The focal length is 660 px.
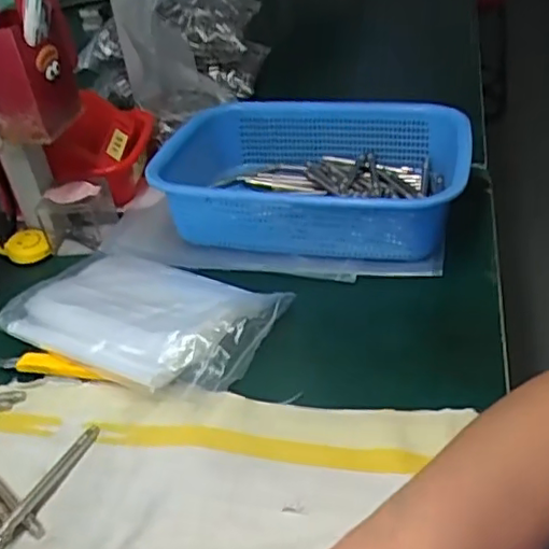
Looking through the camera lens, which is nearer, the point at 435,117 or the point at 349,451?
the point at 349,451

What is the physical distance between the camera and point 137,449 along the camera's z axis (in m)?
0.453

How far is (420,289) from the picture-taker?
0.554m

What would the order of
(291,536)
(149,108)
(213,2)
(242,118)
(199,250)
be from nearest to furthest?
(291,536), (199,250), (242,118), (149,108), (213,2)

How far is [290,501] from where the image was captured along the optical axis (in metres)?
0.400

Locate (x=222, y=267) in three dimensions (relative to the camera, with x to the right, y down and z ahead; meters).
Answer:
(-0.048, -0.007, 0.618)

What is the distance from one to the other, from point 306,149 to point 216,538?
0.451m

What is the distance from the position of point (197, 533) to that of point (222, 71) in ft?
2.388

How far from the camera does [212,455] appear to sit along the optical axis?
0.435 metres

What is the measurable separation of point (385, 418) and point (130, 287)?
0.784 feet

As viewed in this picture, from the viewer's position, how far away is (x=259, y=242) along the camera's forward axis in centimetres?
61.2

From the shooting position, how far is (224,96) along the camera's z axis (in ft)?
2.957

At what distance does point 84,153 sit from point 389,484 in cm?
48.0

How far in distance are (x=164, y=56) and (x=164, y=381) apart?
0.484m

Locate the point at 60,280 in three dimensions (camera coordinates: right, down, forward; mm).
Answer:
(-178, 5, 566)

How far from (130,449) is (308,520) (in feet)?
0.445

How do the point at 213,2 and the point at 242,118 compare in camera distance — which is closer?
the point at 242,118

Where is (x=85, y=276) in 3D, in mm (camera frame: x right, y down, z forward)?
(-160, 1, 575)

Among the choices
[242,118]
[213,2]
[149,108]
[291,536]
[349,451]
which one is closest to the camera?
[291,536]

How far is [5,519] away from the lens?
1.384 feet

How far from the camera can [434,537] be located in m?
0.291

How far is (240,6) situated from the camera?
99.5 centimetres

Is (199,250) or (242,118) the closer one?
(199,250)
